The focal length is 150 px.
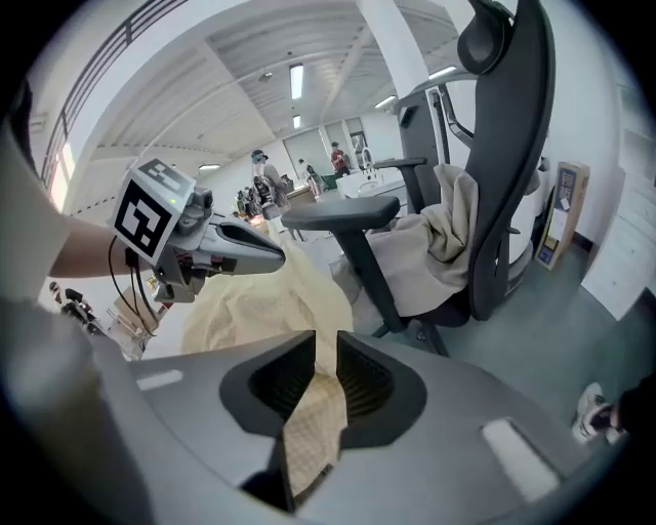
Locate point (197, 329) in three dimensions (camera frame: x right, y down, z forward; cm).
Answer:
(-21.5, 12.2, 19.5)

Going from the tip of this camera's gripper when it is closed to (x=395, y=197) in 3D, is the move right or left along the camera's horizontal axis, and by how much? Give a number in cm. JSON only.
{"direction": "right", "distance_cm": 10.9}

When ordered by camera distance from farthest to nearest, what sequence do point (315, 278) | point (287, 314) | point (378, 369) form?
point (315, 278), point (287, 314), point (378, 369)

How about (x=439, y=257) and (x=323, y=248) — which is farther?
(x=323, y=248)

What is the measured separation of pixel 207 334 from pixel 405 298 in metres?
0.397

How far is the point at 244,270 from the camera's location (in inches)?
6.36

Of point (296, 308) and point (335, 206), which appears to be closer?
point (296, 308)

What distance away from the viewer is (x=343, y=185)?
3534mm

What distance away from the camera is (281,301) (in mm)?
197

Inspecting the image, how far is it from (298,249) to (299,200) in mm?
3315

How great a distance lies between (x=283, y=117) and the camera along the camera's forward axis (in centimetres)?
339.6

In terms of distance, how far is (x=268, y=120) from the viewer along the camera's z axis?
127.60 inches

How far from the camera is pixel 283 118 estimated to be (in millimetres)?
3472

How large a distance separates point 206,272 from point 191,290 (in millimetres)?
37

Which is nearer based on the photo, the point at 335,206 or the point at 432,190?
the point at 335,206

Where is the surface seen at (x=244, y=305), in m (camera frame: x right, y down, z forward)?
(-0.127, 0.075, 0.213)

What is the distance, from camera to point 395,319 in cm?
37.4

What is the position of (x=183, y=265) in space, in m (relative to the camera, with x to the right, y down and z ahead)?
(-0.149, 0.010, 0.126)

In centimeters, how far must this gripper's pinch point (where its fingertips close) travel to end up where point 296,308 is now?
8.1

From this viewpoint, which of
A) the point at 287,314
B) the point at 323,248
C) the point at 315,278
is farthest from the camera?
the point at 323,248

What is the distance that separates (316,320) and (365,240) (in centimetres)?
17.4

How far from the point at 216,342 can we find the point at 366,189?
1462 millimetres

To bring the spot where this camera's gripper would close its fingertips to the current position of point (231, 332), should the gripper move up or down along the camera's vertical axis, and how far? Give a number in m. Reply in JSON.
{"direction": "down", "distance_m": 0.049}

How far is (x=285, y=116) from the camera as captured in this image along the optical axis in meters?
3.388

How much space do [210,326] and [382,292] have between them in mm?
334

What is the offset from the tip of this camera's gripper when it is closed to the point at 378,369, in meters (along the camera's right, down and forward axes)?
(0.032, 0.004, -0.041)

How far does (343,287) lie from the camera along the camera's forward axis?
0.407 meters
